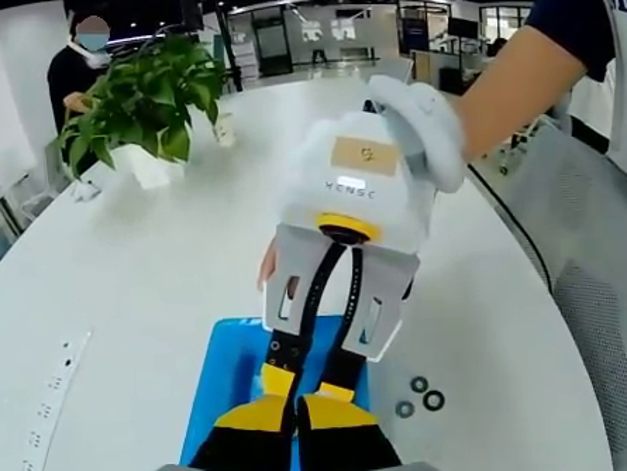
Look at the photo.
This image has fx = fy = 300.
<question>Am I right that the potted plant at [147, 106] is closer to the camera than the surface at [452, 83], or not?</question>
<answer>Yep.</answer>
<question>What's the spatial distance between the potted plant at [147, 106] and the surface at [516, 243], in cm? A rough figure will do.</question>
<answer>64 centimeters.</answer>
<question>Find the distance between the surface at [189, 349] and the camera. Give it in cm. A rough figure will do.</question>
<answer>27 centimeters.</answer>
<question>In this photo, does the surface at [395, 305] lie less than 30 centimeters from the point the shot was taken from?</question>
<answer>Yep.</answer>
